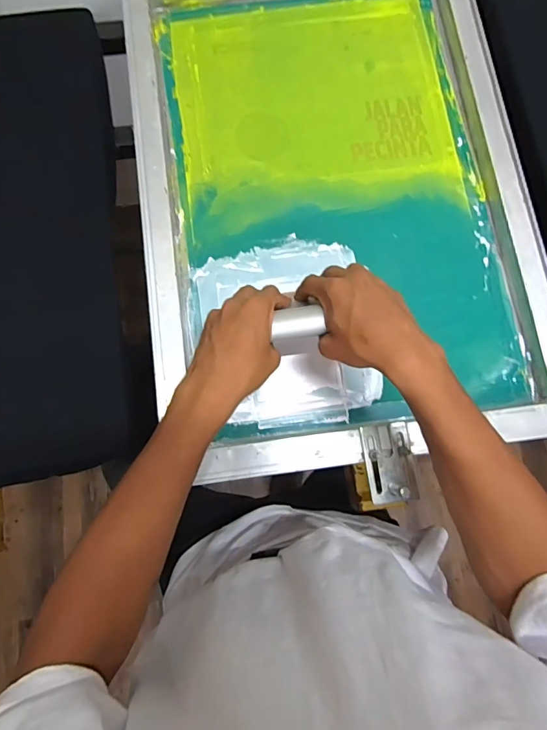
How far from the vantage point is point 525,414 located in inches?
19.35

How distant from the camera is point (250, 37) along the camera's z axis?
1.784ft

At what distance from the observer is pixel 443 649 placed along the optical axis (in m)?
0.277

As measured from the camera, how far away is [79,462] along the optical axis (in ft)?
1.981

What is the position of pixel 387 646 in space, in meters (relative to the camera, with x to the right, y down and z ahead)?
(0.067, 0.167, 0.275)

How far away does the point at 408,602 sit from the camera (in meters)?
0.318

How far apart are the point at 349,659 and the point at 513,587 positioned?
0.478ft

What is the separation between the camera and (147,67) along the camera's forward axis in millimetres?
505

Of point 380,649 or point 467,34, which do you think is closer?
point 380,649

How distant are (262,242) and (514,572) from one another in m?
0.400

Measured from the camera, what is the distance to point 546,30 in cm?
71.4

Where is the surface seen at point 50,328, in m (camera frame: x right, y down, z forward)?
(-0.326, -0.056, 0.591)

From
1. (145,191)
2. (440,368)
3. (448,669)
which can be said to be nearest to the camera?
(448,669)

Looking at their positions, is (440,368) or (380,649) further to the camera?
(440,368)

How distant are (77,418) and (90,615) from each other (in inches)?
14.73

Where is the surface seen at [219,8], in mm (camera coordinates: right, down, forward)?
(-77, -504, 555)

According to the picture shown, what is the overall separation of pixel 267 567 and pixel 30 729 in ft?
0.729

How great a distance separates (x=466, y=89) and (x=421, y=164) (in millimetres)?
123

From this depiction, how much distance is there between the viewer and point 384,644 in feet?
0.908

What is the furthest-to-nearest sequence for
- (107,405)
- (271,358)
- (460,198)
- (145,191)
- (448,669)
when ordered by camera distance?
(107,405) > (460,198) > (145,191) > (271,358) > (448,669)

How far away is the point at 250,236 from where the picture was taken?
1.689 ft

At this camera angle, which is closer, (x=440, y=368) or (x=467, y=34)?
(x=440, y=368)
